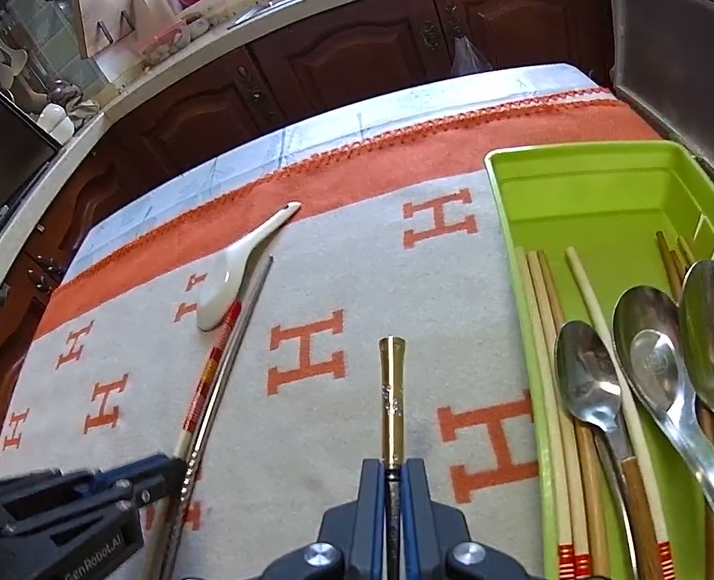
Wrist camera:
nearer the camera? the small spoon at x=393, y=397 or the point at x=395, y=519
point at x=395, y=519
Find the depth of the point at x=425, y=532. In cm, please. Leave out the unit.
7.8
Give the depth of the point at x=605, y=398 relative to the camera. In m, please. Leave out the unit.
0.139
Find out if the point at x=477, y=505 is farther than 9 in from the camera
No
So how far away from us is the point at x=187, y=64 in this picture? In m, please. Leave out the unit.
0.716
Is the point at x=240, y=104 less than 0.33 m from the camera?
No
